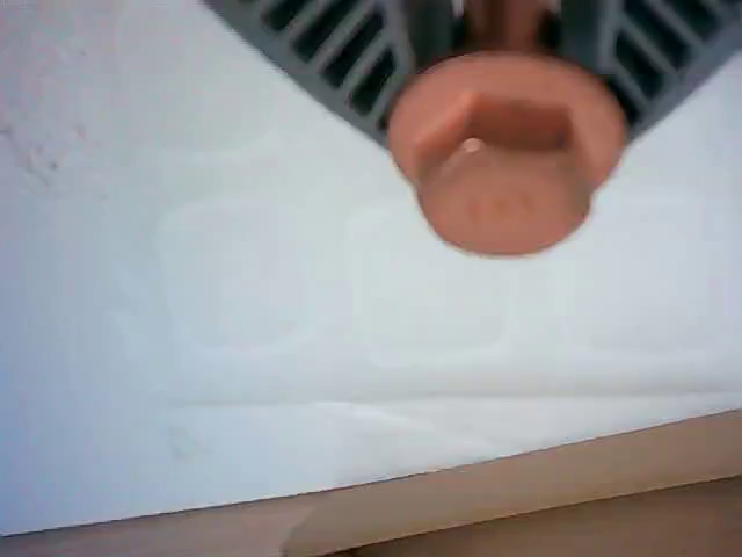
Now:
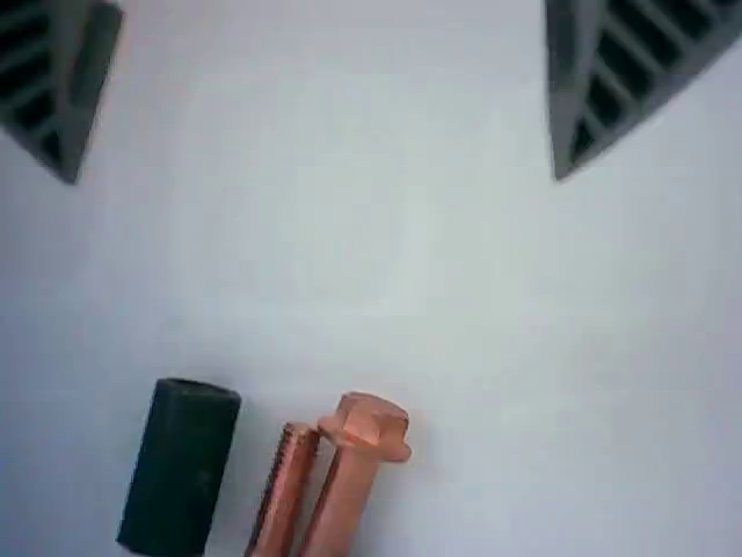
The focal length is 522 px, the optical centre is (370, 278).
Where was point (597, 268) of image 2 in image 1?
[328, 483]
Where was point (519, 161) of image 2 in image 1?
[271, 396]
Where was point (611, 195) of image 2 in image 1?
[339, 423]
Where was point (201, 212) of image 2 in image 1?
out of view
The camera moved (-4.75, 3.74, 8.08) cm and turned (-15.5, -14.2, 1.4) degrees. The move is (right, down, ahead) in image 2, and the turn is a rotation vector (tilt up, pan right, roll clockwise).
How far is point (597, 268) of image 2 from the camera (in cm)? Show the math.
In image 1: (328, 483)
Lens distortion: small
Corrected for the turn = (328, 483) rotated by (15.5, 14.2, -1.4) degrees = (461, 332)
Disparity in x = 461 − 597 = -136 px
Pixels from centre = 461 − 370 = 91 px
Depth = (focal length × move right − pixels from centre × move ahead) / disparity = (522 × (-4.75) − 91 × 8.08) / (-136) = (-2479.5 − 735.28) / (-136) = -3214.78 / (-136) = 23.6 cm
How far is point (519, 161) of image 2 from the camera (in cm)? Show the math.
In image 1: (271, 396)
Lens distortion: small
Corrected for the turn = (271, 396) rotated by (15.5, 14.2, -1.4) degrees = (404, 252)
Disparity in x = 404 − 519 = -115 px
Pixels from centre = 404 − 370 = 34 px
Depth = (focal length × move right − pixels from centre × move ahead) / disparity = (522 × (-4.75) − 34 × 8.08) / (-115) = (-2479.5 − 274.72) / (-115) = -2754.22 / (-115) = 23.9 cm
